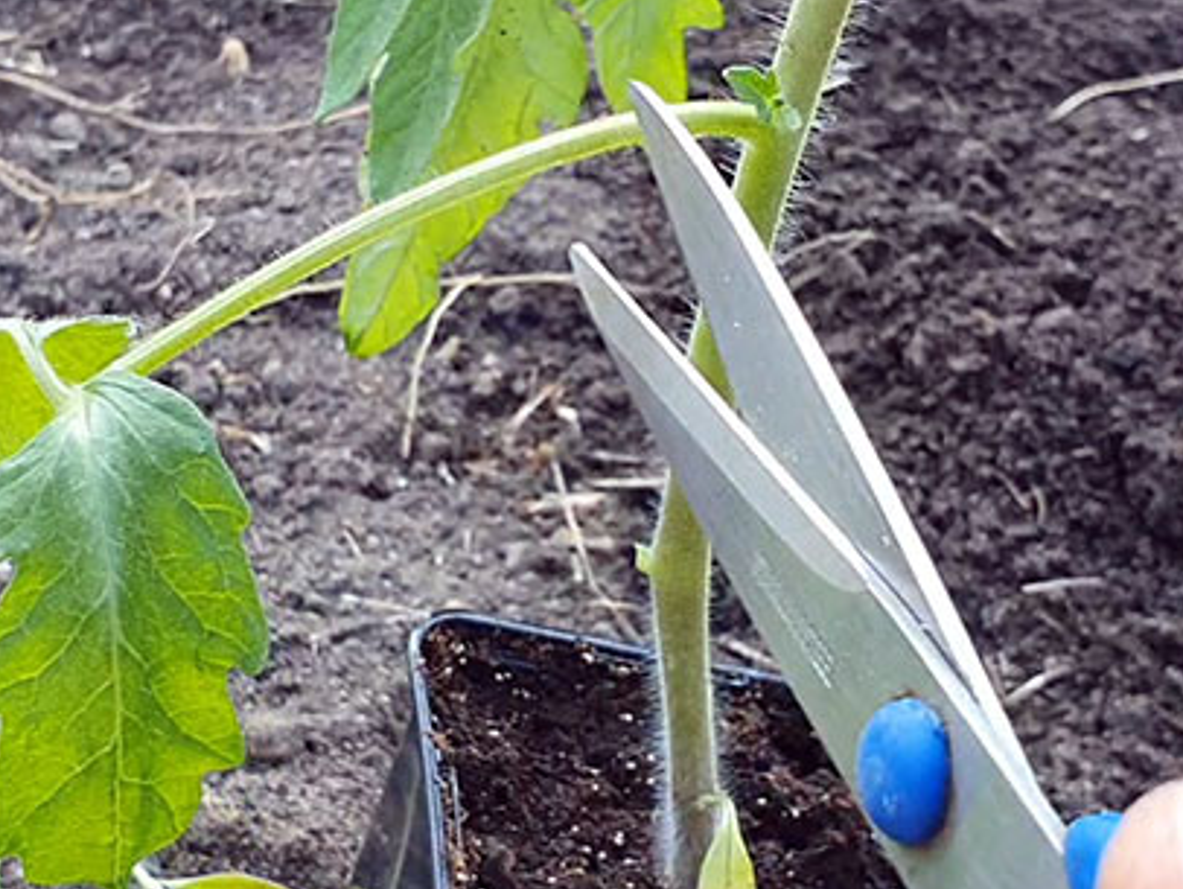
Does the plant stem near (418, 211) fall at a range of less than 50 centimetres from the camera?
yes
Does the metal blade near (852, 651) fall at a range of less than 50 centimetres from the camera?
yes
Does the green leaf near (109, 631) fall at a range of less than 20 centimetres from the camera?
no
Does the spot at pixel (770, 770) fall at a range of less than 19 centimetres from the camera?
no
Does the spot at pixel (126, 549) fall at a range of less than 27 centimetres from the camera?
no
